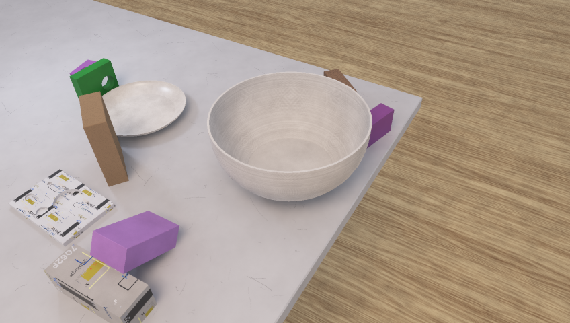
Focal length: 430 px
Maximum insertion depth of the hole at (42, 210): 4 mm
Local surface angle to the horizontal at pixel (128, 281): 0°
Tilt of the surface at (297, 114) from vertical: 35°
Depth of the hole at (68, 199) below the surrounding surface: 6 mm
